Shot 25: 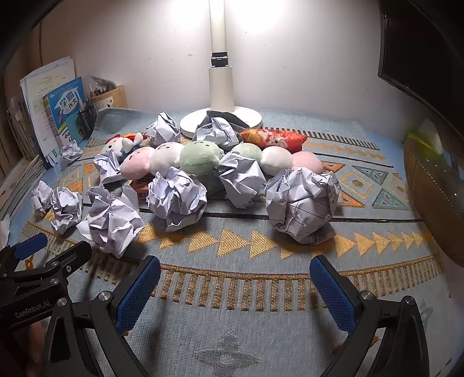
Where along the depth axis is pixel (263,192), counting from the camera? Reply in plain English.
Pixel (263,192) sits about 19.1 centimeters away.
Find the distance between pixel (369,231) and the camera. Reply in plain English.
The camera is 14.9 centimeters from pixel (369,231).
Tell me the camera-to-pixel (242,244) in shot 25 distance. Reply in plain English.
Its depth is about 15.0 centimeters.
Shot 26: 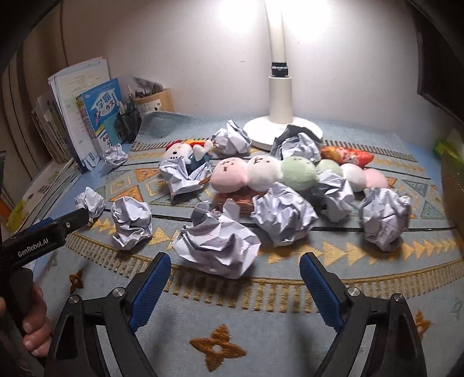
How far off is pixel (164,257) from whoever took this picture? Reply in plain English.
That's 10.4 centimeters.
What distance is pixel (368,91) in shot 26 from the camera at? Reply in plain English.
It's roughly 26.5 centimeters from the lens.
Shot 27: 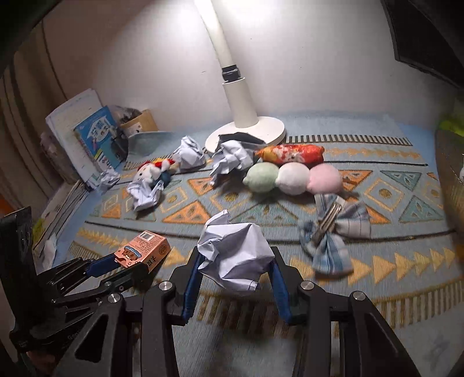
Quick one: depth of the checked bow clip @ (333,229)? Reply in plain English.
Around 14.4 centimeters.
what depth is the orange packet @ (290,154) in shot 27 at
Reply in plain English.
Close to 19.6 centimeters.
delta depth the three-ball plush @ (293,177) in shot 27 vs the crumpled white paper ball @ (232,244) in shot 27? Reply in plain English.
7.7 centimeters.
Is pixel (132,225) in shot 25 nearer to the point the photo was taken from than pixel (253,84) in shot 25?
yes
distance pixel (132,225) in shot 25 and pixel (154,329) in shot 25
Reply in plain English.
Somewhere around 8.3 centimeters.
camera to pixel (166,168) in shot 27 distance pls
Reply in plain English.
About 28.2 centimeters from the camera.
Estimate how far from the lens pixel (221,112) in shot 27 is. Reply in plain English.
Somewhere near 39.2 centimeters.
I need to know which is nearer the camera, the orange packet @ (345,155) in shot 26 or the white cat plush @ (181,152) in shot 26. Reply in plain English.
I'd say the orange packet.
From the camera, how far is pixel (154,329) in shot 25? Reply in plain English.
9.9 centimeters or so.
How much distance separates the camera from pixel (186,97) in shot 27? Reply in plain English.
Approximately 37.6 centimeters.
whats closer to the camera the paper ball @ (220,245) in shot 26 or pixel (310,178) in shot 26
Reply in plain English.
the paper ball @ (220,245) in shot 26
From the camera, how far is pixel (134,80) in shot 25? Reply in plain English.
Looks like 32.2 centimeters.
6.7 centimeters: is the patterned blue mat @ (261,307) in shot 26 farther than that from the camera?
yes
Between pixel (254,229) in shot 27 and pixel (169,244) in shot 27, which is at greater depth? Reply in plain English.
The more distant is pixel (169,244) in shot 27.
